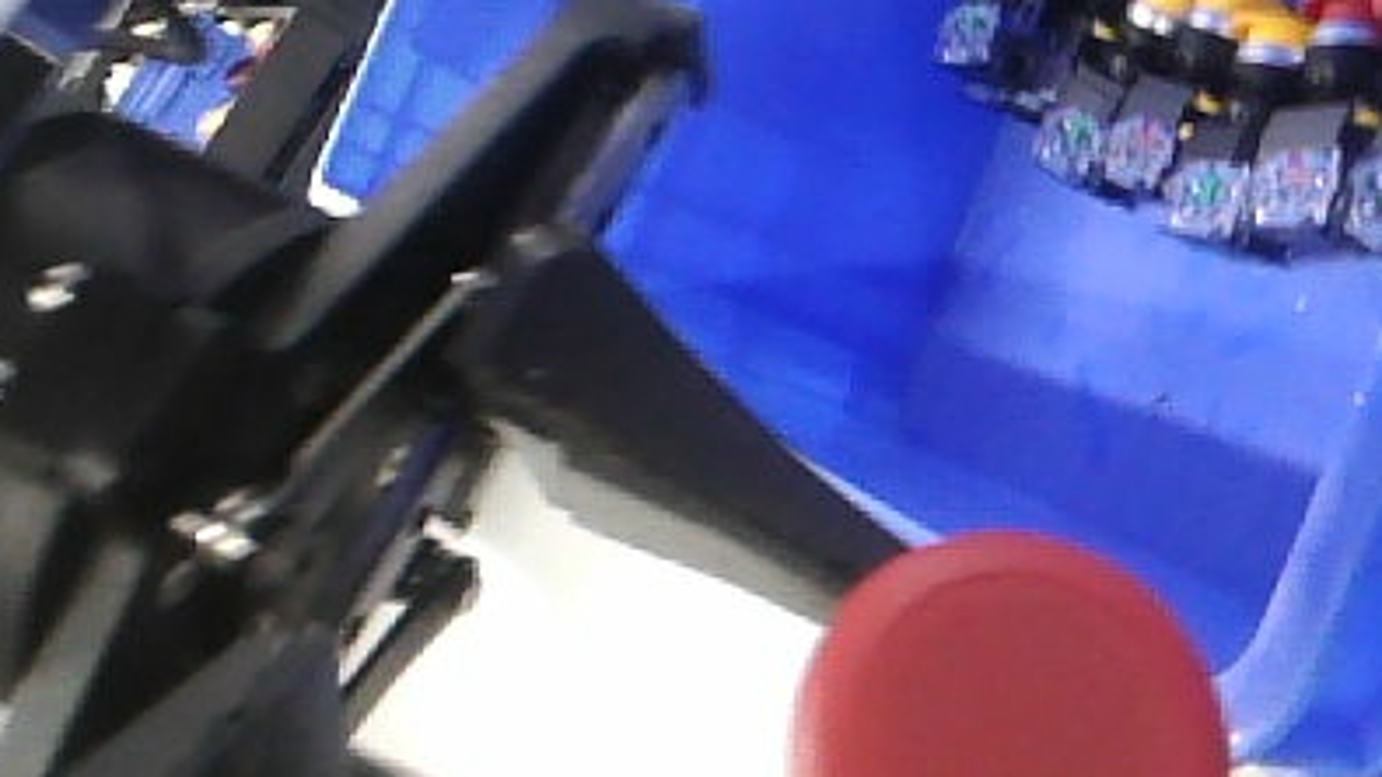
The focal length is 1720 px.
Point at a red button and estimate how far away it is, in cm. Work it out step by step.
Pixel: (1005, 726)
Opposite edges: (795, 766), (1226, 766)
Apparent span = 1226 - 795 = 431 px
Real span: about 3.6 cm
Distance from the camera = focal length * real span / apparent span = 1720 * 3.6 / 431 = 14.4 cm
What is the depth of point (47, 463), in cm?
17.2
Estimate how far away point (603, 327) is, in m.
0.20
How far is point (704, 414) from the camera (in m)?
0.20
